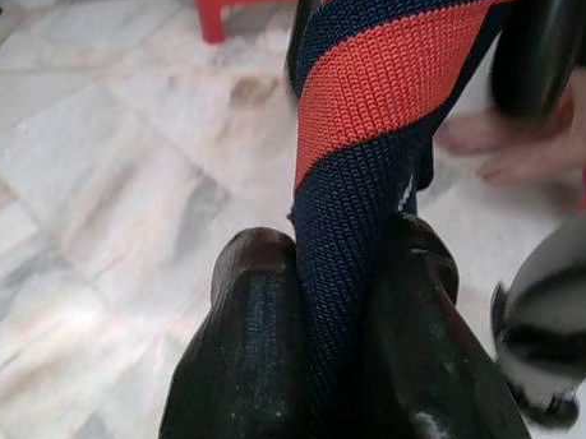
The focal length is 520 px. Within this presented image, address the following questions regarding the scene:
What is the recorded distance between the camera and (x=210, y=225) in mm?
996

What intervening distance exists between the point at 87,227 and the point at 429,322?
3.506 ft

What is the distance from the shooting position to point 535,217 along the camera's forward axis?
915 millimetres

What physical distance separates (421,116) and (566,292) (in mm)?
345

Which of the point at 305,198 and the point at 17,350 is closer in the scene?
the point at 305,198

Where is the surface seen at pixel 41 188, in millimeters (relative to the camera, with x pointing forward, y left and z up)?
(1102, 548, 69)

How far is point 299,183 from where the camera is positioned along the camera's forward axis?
7.3 centimetres

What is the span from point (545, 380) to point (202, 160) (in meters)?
0.784

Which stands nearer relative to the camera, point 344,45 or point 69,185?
point 344,45

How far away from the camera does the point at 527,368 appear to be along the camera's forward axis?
0.446m

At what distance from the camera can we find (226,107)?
1.125 metres

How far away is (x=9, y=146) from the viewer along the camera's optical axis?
3.860ft

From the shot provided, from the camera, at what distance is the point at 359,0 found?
0.061m

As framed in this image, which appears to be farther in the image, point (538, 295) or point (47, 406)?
point (47, 406)

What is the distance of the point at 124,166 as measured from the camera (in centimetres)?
109.4

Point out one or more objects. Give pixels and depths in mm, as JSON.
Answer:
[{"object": "striped collar", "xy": [390, 65], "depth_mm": 63}]

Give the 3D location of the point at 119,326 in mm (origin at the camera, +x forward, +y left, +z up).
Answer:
(928, 317, -194)

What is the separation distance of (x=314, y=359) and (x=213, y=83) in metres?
1.157
